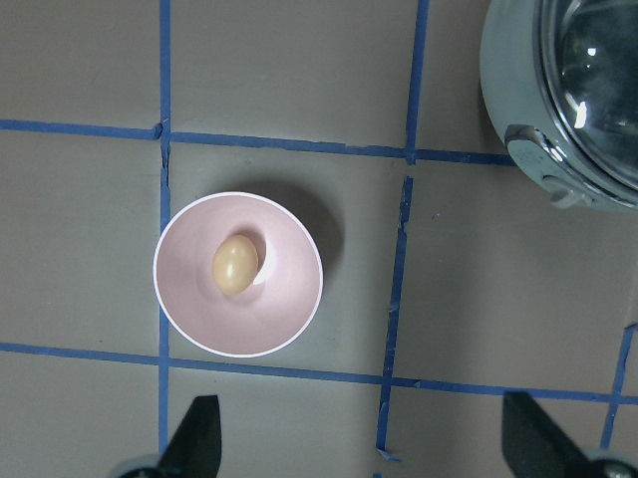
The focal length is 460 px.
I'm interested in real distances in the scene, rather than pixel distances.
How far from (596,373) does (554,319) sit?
0.077m

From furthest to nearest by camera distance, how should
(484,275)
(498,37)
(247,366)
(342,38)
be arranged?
(247,366)
(484,275)
(342,38)
(498,37)

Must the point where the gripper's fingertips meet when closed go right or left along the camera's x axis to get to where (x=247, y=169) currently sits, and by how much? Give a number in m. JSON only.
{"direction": "left", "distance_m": 0.086}

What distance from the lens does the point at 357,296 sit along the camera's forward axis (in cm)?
47.7

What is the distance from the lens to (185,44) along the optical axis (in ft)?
1.430

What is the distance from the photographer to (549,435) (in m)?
0.118

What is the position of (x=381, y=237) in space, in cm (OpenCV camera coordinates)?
(6.0, -0.3, 46.4)

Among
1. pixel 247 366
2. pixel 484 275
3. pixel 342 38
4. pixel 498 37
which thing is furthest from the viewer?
pixel 247 366

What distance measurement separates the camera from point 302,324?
412 mm

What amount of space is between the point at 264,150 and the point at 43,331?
312 millimetres

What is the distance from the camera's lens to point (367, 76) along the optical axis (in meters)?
0.434

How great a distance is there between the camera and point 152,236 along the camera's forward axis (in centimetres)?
47.4

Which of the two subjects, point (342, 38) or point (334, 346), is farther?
point (334, 346)

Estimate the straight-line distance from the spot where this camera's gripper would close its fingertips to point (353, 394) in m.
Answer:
0.356

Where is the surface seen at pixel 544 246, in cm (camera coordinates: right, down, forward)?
(22.1, 0.6, 45.8)

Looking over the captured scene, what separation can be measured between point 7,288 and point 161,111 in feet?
0.840

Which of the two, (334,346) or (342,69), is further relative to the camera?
(334,346)

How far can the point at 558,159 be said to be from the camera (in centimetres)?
33.0

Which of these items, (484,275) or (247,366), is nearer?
(484,275)

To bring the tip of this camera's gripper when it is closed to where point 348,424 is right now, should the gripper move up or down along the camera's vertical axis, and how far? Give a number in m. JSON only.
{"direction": "down", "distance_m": 0.144}

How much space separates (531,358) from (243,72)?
410 mm

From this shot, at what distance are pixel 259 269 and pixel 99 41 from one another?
0.874 ft

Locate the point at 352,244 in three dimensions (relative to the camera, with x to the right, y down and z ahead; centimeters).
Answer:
(3.1, 0.4, 46.7)

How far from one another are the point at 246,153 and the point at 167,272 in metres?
0.136

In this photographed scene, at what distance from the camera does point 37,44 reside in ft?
1.449

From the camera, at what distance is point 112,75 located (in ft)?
1.457

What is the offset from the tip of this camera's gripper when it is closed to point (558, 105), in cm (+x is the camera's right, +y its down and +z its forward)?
(14.3, -14.6, 14.2)
